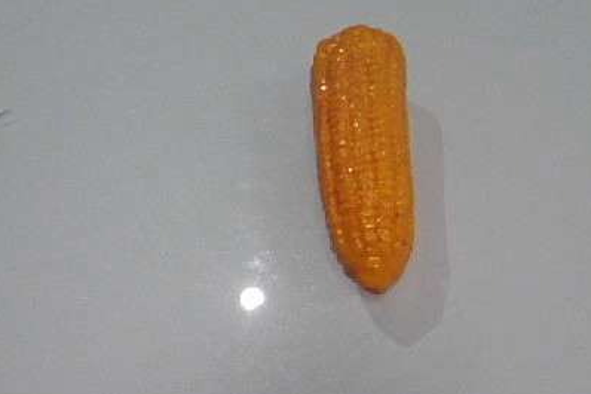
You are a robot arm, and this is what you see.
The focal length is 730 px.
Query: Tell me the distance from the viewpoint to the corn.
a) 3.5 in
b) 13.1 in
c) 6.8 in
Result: b)
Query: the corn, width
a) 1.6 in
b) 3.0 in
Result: a)
